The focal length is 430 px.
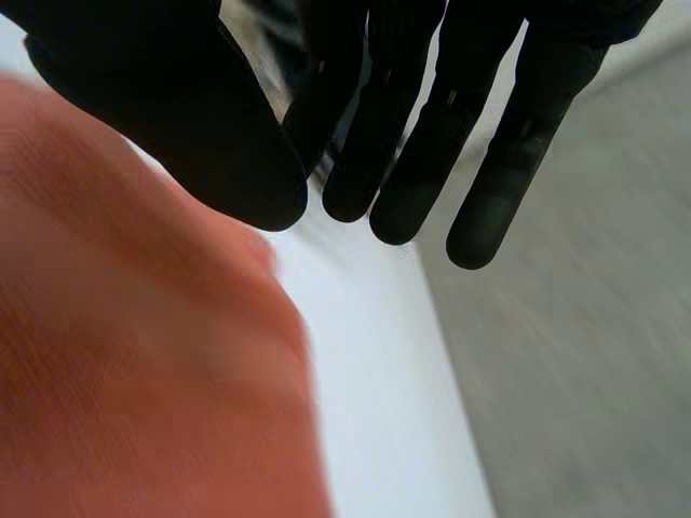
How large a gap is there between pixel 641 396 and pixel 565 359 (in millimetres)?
95

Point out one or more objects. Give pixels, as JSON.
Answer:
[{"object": "towel", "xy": [141, 378]}]

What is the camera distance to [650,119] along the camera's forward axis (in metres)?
0.690

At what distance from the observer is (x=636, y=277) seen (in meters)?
0.589

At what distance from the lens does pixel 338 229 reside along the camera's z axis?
1.541 ft

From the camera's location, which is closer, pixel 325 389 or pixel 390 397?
pixel 325 389

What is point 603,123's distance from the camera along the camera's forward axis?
733mm

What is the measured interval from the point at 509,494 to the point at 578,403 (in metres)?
0.150

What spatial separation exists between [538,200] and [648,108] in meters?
0.229

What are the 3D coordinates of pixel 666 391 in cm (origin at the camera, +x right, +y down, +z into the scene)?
(39.6, 16.6, 51.3)

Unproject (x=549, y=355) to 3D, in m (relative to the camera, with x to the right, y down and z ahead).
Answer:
(0.296, 0.143, 0.604)

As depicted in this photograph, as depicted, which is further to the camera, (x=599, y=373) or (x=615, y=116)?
(x=615, y=116)

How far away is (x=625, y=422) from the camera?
1.707ft

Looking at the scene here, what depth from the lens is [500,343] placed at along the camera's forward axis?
65.0 cm

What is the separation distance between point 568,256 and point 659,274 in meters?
0.118

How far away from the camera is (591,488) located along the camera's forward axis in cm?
50.8

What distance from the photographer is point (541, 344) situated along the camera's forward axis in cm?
61.6

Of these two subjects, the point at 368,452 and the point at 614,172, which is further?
the point at 614,172
